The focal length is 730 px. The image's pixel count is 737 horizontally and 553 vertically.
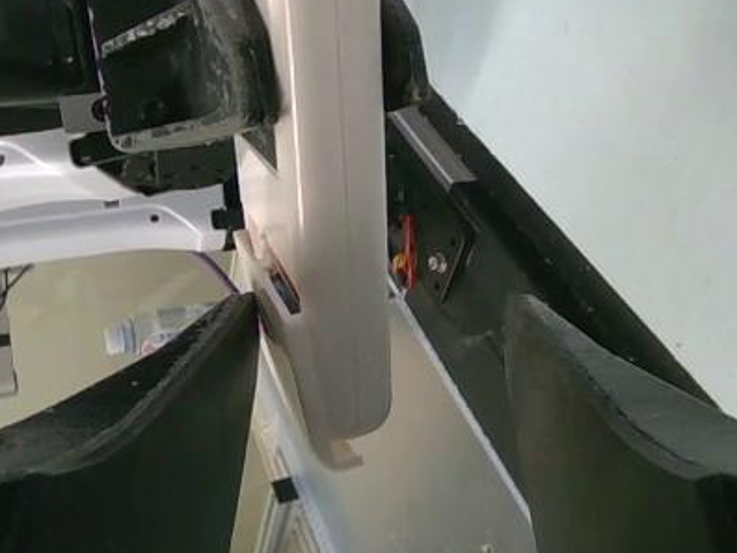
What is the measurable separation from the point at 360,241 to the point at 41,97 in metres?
0.174

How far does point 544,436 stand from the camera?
0.350 ft

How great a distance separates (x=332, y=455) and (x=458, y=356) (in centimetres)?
39.2

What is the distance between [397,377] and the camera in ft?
2.008

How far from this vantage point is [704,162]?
31.4 centimetres

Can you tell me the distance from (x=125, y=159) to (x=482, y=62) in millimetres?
238

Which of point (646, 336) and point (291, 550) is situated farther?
point (291, 550)

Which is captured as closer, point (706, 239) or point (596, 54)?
point (706, 239)

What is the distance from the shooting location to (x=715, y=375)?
32.6cm

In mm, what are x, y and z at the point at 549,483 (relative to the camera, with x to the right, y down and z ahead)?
(25, 29, 104)

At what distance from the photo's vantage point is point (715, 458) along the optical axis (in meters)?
0.065

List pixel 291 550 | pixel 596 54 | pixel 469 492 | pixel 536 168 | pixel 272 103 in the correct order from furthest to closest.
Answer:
1. pixel 291 550
2. pixel 469 492
3. pixel 536 168
4. pixel 596 54
5. pixel 272 103

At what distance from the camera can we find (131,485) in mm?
74

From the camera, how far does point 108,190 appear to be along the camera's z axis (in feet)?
1.095

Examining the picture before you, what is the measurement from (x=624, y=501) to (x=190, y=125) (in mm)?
96

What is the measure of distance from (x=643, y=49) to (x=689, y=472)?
1.050 ft

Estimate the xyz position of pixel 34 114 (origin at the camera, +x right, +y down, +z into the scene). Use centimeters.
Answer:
(-12.3, -5.9, 26.5)

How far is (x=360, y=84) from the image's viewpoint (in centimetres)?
10.4

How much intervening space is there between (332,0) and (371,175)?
0.086 ft

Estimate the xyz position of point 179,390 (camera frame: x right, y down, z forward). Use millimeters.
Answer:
(-24, 14, 93)

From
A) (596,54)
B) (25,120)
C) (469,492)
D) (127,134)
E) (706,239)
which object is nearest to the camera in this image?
(127,134)

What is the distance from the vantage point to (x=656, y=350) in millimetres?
362
